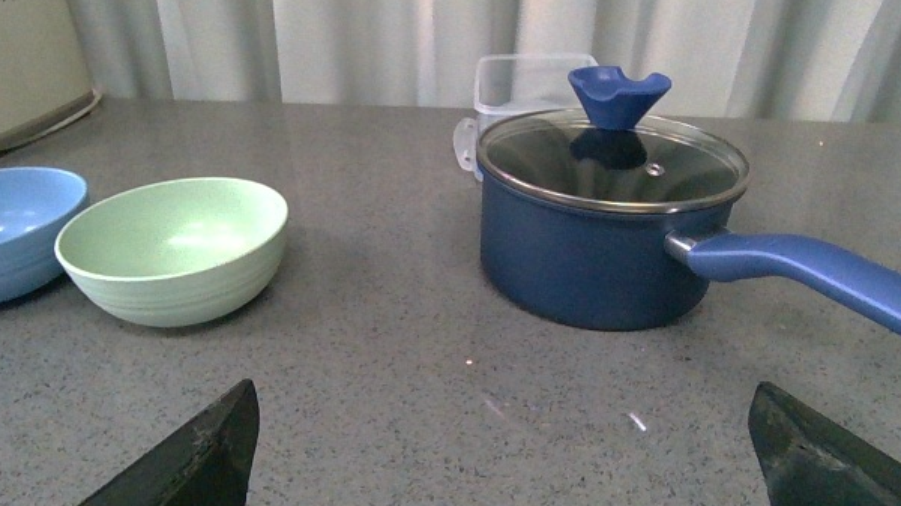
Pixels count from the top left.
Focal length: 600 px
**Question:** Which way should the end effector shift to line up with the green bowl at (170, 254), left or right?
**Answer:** Left for the green bowl at (170, 254).

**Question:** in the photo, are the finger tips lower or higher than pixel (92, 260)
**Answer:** The finger tips are lower in the photo.

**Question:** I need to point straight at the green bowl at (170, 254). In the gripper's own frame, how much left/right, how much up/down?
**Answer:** Move the gripper 20.2 centimeters left and 13.6 centimeters down.

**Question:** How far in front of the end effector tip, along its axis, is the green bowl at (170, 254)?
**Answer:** 29.1 centimeters more.

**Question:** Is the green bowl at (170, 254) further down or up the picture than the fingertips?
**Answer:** In the picture, the green bowl at (170, 254) appears further up.

